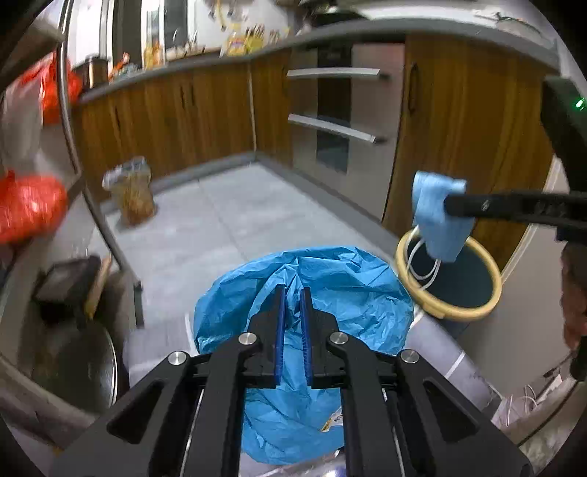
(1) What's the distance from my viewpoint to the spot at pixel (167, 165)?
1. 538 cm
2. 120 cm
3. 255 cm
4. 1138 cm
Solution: 2
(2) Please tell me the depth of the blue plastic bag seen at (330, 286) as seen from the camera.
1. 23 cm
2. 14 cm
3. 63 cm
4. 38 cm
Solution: 2
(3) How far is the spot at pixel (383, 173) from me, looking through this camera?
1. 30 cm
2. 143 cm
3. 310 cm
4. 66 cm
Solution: 4
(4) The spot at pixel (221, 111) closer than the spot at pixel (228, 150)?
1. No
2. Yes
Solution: 2
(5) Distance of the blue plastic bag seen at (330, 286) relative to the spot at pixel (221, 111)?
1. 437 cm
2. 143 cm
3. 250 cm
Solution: 2
